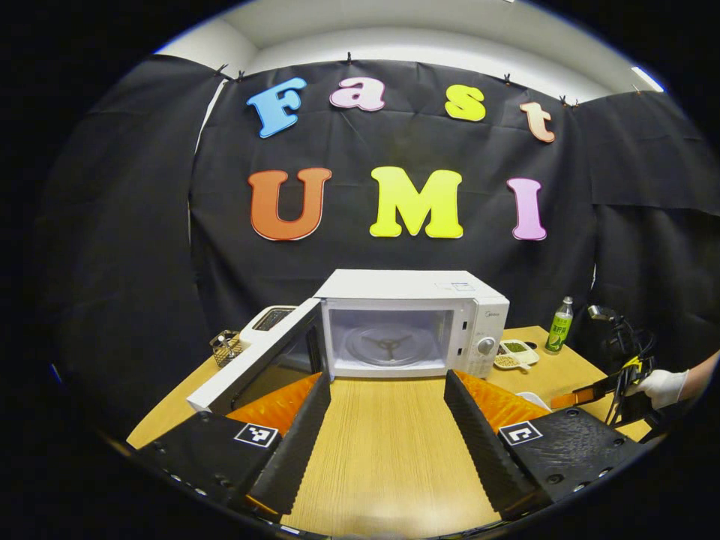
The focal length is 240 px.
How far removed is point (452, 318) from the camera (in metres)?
0.459

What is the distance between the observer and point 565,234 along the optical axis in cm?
72.6

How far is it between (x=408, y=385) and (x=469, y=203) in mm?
730

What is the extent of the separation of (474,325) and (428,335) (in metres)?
0.218

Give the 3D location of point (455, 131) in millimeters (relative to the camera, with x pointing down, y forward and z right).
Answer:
(-631, 747, 355)

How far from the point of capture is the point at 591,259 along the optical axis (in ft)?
2.303

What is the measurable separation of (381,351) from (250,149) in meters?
0.921

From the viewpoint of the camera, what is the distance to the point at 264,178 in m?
0.778

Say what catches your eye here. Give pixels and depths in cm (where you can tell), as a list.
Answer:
- wire basket (225, 346)
- white appliance (268, 319): 53.6 cm
- white microwave (411, 319): 66.7 cm

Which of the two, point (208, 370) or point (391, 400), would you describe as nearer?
point (391, 400)

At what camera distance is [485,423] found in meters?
0.072

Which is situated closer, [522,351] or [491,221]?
[522,351]

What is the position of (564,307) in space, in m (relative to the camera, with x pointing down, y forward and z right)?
(0.116, 0.476, 0.558)

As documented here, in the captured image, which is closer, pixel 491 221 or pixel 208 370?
pixel 208 370

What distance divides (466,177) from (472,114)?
354 millimetres

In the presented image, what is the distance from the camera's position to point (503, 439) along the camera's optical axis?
55 mm

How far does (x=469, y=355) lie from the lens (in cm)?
44.2

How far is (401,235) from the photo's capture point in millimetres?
828
